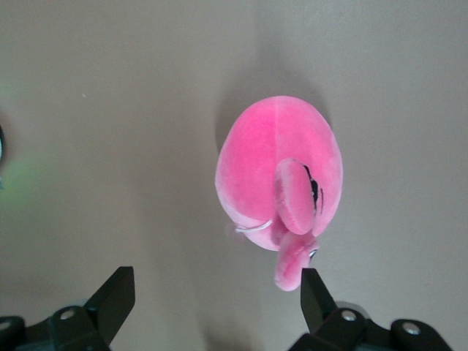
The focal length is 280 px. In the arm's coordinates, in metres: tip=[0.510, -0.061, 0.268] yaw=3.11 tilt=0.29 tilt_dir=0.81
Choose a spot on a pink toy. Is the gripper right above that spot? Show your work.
Pink toy: pixel (278, 180)
Spot straight below the gripper: (249, 205)
Error right in the picture ≈ 0.029 m
Error up in the picture ≈ 0.037 m
Picture right, in the arm's axes = (cos(yaw), sin(yaw)) = (cos(3.11), sin(3.11)) = (-1.000, 0.032)
Picture up, in the arm's axes = (-sin(yaw), cos(yaw)) = (-0.032, -1.000)
Move = error right × picture right + error up × picture up = 0.029 × (-1.000, 0.032) + 0.037 × (-0.032, -1.000) = (-0.030, -0.036) m
Target = tip + move = (0.510, -0.061) + (-0.030, -0.036) = (0.480, -0.097) m
Distance to move = √((-0.030)² + (-0.036)²) = 0.047 m
Lined up (within 0.02 m)? 0.047 ≥ 0.02, so no
